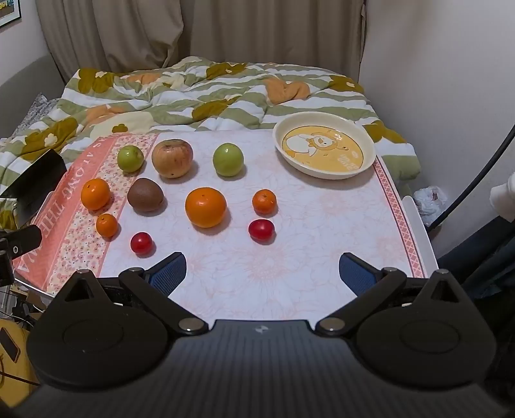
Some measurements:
> Which sits in front relative to the camera, the plate at (324, 145) or the cherry tomato at (261, 230)?
cherry tomato
> how wide the cherry tomato at (261, 230) is in metres?
0.035
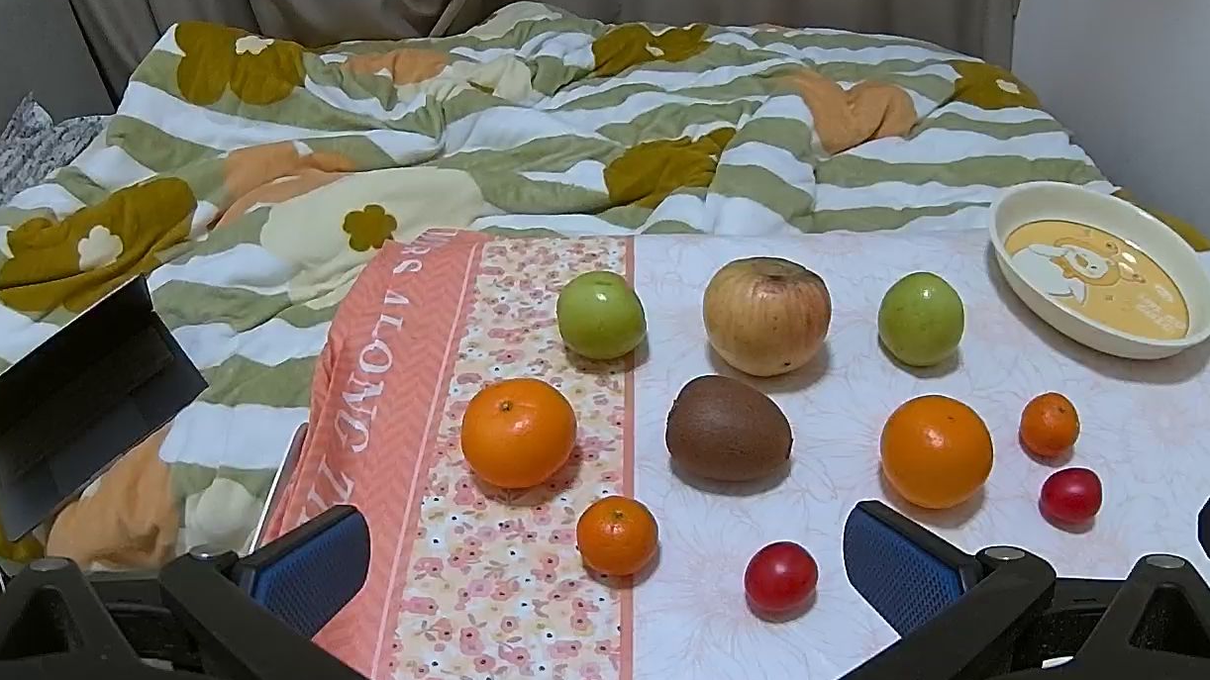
> Which sits in front relative to the camera, the tomato at (782, 576) or the striped quilt at (249, 173)?
tomato
> how wide the tomato at (782, 576) is in metres?
0.033
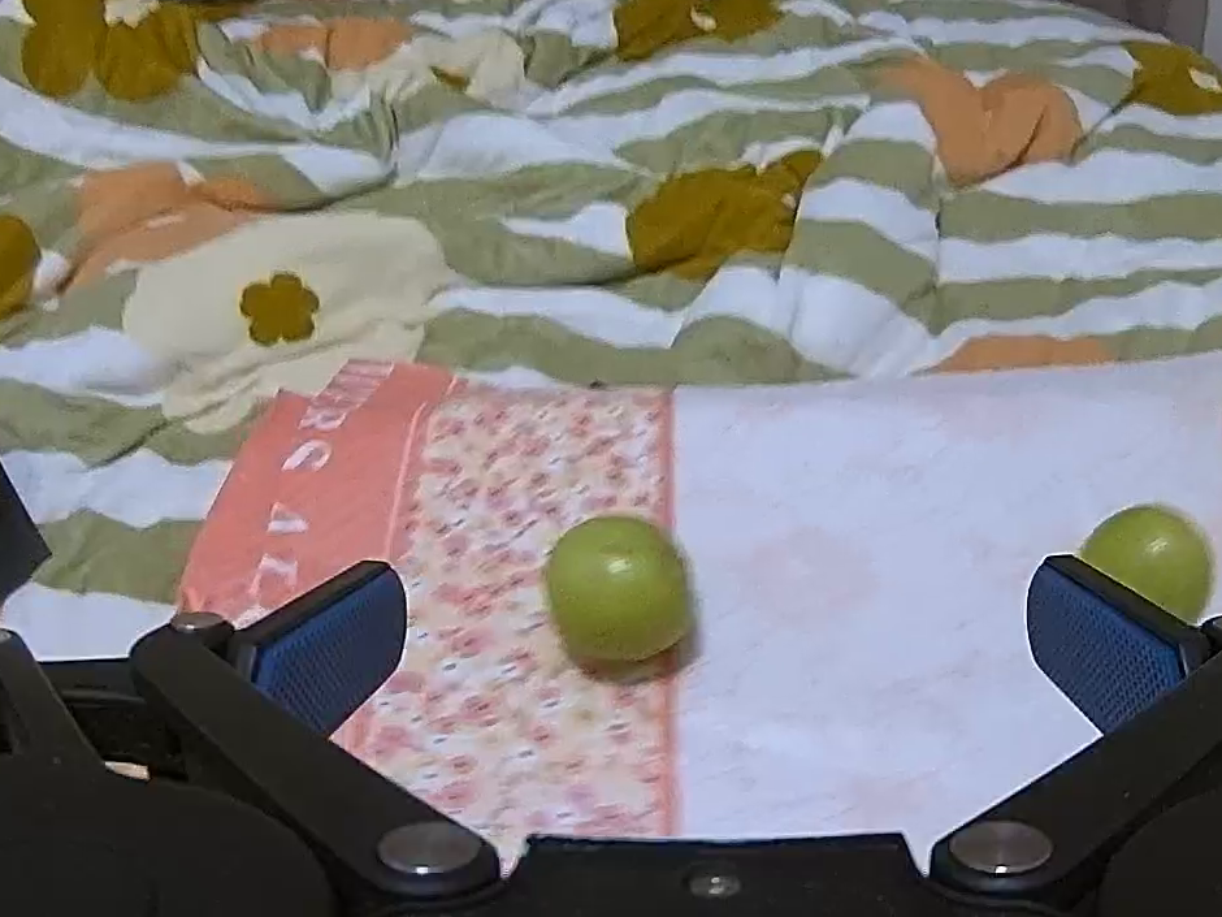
> how wide the green apple at (614, 571) is in metres?
0.049
